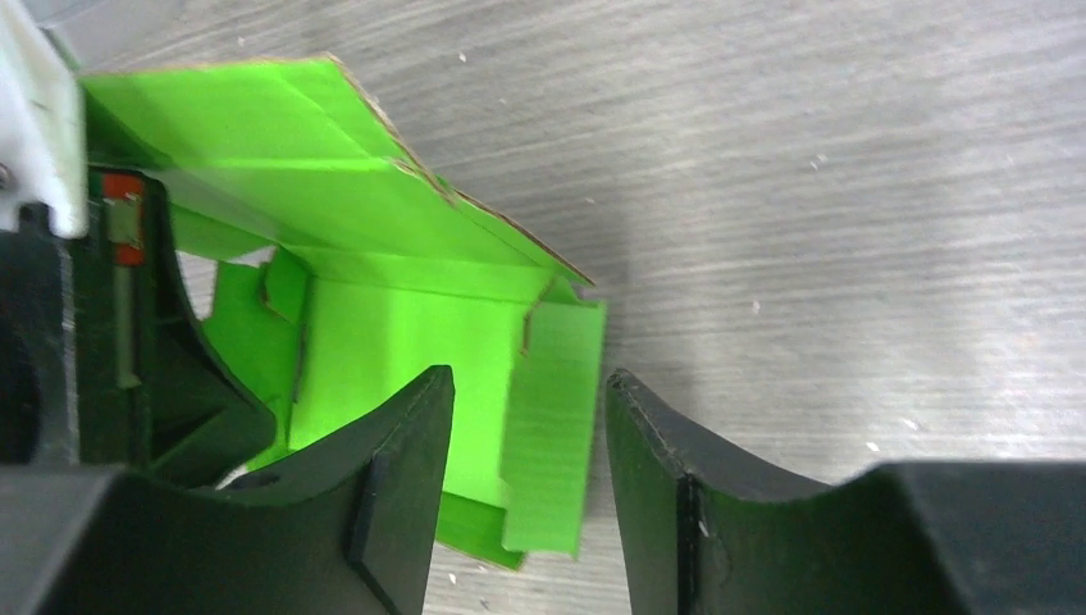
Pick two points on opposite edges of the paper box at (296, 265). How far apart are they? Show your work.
True size ≈ 16.0 cm
Opposite edges: (84, 81), (582, 512)
Size in pixels = √((582 − 84)² + (512 − 81)²) = 659 px
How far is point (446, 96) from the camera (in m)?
0.221
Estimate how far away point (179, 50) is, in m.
0.287
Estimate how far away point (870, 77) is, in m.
0.164
